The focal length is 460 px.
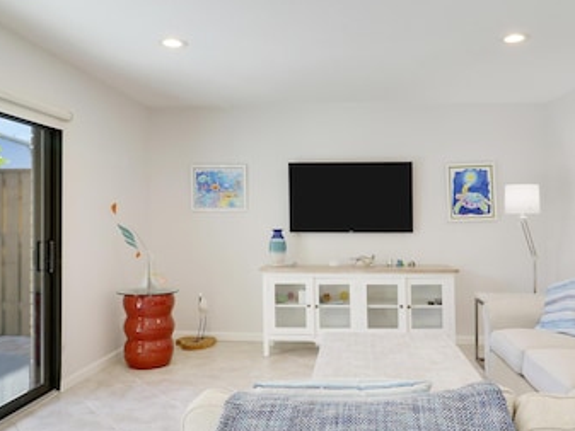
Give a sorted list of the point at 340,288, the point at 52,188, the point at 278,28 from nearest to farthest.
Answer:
the point at 278,28, the point at 52,188, the point at 340,288

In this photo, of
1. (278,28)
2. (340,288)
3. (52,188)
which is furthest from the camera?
(340,288)

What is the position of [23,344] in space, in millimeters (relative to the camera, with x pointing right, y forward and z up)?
(-1744, 3174, -870)

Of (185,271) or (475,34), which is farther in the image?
(185,271)

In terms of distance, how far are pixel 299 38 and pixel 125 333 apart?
8.97 ft

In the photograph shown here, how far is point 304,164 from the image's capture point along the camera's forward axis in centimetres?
452

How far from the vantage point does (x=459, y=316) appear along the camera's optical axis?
4.31 m

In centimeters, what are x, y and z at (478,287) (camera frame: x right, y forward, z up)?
(184, 432, -69)

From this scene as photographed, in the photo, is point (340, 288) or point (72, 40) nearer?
point (72, 40)

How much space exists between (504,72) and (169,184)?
319 cm

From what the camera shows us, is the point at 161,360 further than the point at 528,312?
Yes

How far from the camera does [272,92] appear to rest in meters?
4.15

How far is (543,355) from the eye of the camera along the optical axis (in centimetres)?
240

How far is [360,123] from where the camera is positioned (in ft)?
14.8

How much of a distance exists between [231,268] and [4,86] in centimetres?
248

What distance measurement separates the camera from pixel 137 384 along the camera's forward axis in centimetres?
347

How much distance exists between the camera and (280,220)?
4.62m

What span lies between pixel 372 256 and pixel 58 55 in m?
3.02

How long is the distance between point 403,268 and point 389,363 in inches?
71.8

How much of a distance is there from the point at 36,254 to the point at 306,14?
239 cm

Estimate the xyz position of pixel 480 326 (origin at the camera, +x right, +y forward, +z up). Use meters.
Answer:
(1.80, 4.17, -1.04)

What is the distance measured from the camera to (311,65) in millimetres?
3411

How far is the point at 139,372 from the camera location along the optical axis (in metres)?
3.75
